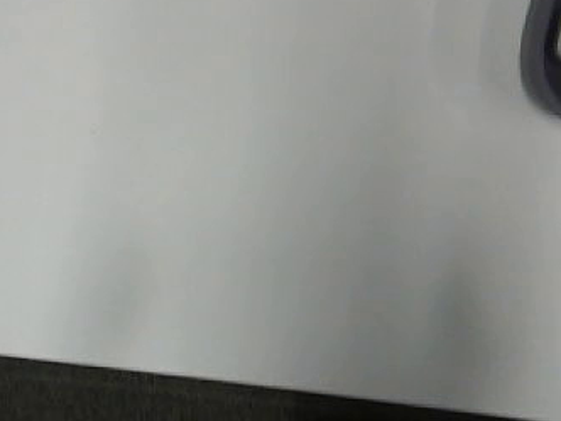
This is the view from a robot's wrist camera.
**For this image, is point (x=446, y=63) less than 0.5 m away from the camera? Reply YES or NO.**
YES

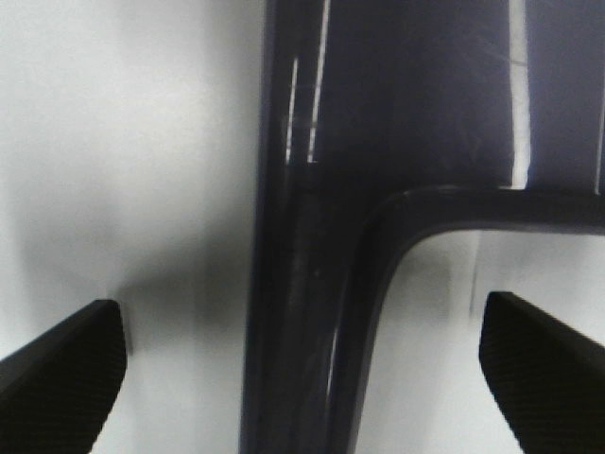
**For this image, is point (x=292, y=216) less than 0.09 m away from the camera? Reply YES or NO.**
NO

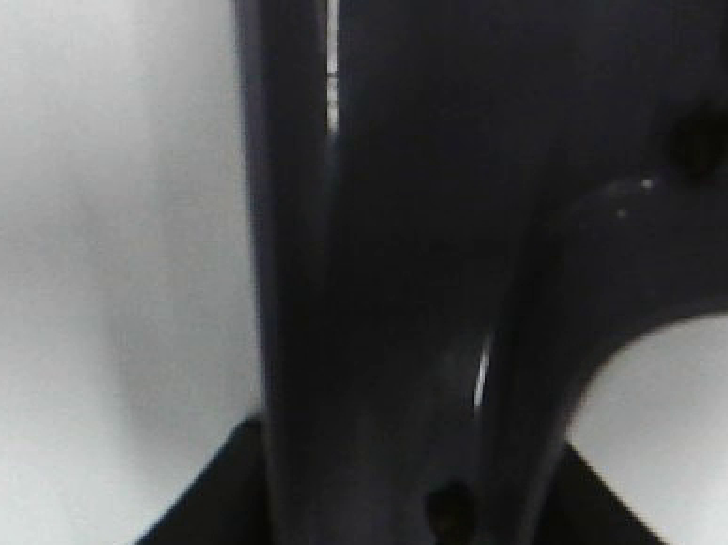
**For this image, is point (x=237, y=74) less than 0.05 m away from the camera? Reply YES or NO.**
NO

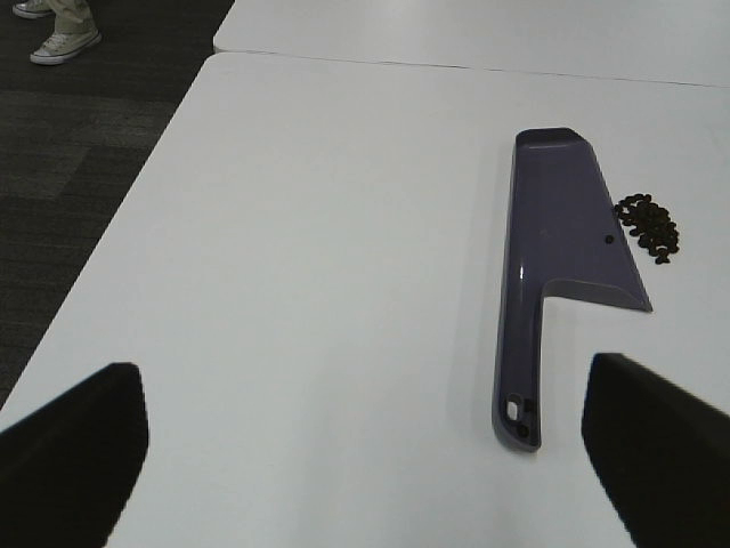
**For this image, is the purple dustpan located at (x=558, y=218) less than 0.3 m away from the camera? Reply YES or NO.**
NO

